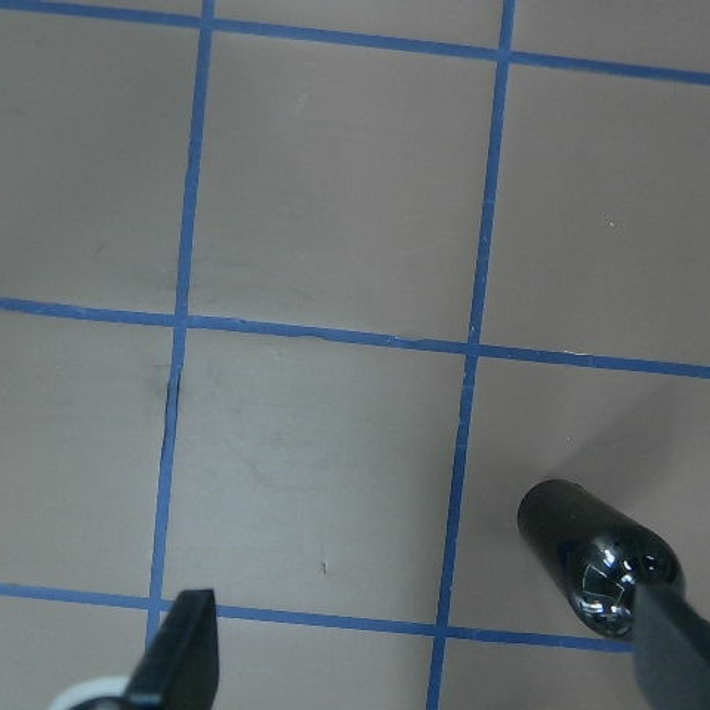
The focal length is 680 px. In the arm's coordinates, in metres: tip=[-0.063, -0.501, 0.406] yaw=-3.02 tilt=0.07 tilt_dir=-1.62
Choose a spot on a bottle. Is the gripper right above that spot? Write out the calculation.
Bottle: at (593, 549)
Where the gripper would land: (378, 408)
Offset right in the image ≈ 0.127 m
Offset up in the image ≈ -0.071 m
Image right, in the arm's axes = (cos(yaw), sin(yaw)) = (cos(-3.02), sin(-3.02)) = (-0.993, -0.121)
Image up, in the arm's axes = (-sin(yaw), cos(yaw)) = (0.121, -0.993)
Move = offset right × image right + offset up × image up = 0.127 × (-0.993, -0.121) + (-0.071) × (0.121, -0.993) = (-0.135, 0.055) m
New position = tip + move = (-0.063, -0.501) + (-0.135, 0.055) = (-0.198, -0.446) m
Length of the move = √((-0.135)² + 0.055²) = 0.146 m
Lined up (within 0.02 m)? 0.146 ≥ 0.02, so no
